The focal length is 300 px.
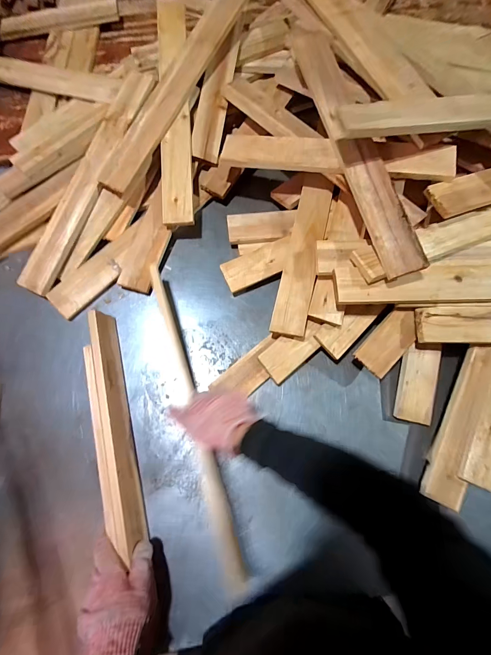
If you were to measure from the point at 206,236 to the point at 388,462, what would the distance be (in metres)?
0.547

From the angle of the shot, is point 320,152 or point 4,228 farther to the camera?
point 4,228

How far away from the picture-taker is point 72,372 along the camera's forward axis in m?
0.557

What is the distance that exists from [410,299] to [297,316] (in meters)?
0.184

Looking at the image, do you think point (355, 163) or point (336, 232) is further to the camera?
point (336, 232)

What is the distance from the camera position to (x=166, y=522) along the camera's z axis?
19.41 inches

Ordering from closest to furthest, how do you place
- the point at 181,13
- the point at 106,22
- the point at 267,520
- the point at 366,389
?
the point at 267,520 < the point at 366,389 < the point at 181,13 < the point at 106,22

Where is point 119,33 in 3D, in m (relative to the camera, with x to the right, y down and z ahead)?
(-0.326, -0.761, 0.778)

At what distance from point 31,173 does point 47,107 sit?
21.1 centimetres

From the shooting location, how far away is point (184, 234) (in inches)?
25.34

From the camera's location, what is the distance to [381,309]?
0.555 metres

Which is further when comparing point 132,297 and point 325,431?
point 132,297

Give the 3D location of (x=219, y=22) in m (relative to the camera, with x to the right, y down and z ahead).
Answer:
(-0.052, -0.612, 0.604)

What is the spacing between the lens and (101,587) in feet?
1.268

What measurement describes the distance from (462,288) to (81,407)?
2.233 feet

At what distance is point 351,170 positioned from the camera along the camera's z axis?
0.507 m

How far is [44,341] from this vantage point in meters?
0.567

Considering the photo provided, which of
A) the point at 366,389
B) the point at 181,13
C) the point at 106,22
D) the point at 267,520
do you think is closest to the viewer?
the point at 267,520

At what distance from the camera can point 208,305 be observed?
602 mm

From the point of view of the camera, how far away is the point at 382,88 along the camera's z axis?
517 millimetres

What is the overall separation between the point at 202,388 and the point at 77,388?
0.745ft

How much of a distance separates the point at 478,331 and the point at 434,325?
3.01 inches

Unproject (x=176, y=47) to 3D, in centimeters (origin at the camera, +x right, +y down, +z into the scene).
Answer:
(-14.2, -57.6, 62.0)
